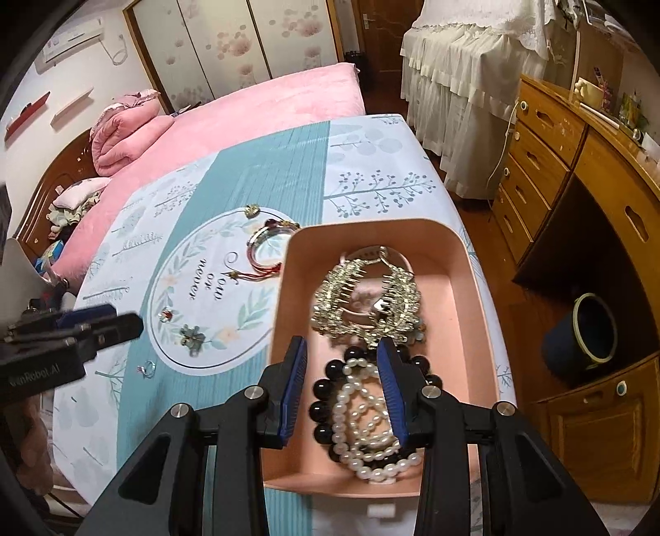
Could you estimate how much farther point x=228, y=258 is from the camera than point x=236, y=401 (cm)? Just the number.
17.9

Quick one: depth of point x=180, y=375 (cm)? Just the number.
18.7

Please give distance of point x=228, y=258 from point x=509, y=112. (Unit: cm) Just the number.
107.0

